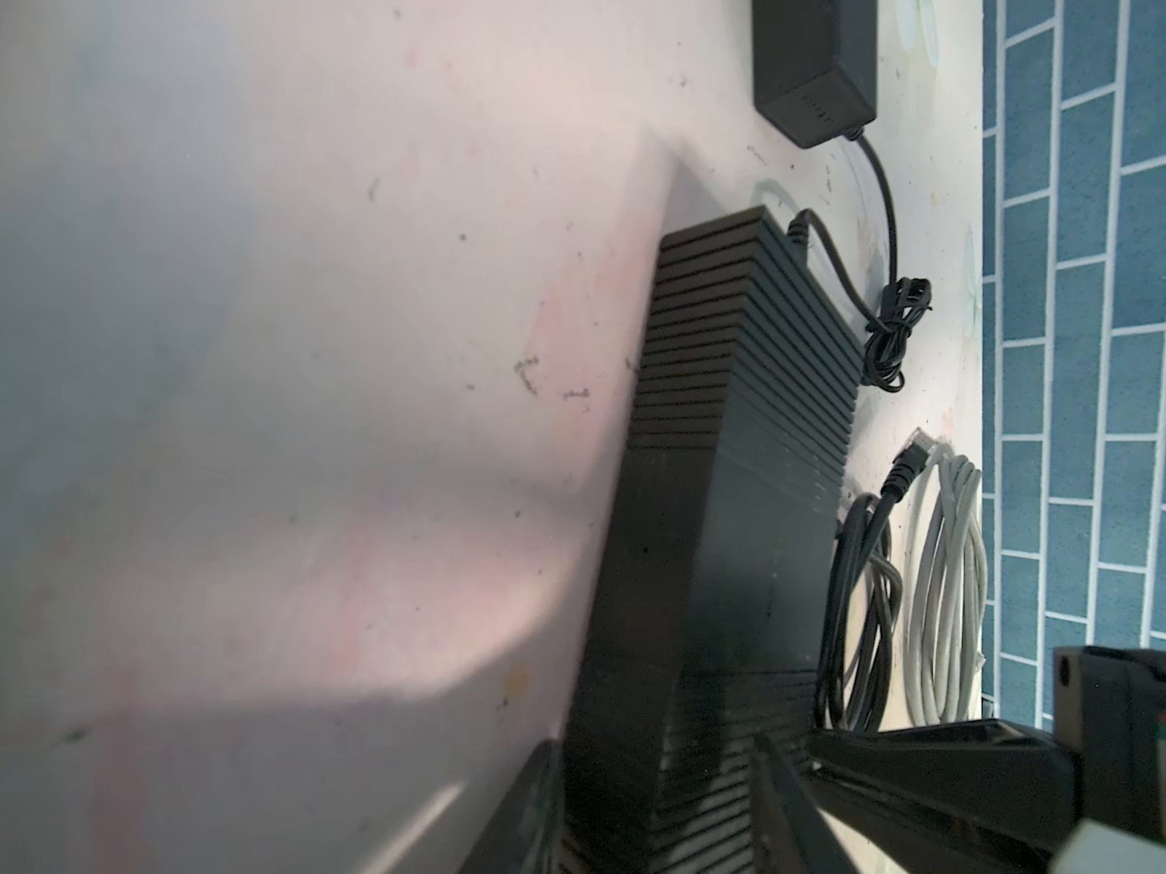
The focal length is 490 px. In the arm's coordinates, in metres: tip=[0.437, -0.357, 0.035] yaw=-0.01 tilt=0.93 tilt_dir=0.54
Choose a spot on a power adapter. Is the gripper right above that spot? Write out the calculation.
Power adapter: pixel (815, 38)
Going straight down, the gripper lands at: (648, 760)
Error right in the picture ≈ 0.063 m
Error up in the picture ≈ 0.162 m
Picture right, in the arm's axes = (cos(yaw), sin(yaw)) = (cos(-0.01), sin(-0.01)) = (1.000, -0.010)
Picture up, in the arm's axes = (-sin(yaw), cos(yaw)) = (0.010, 1.000)
Move = error right × picture right + error up × picture up = 0.063 × (1.000, -0.010) + 0.162 × (0.010, 1.000) = (0.065, 0.161) m
Goal = tip + move = (0.437, -0.357) + (0.065, 0.161) = (0.502, -0.196) m
Length of the move = √(0.065² + 0.161²) = 0.174 m
Lined up (within 0.02 m)? 0.174 ≥ 0.02, so no
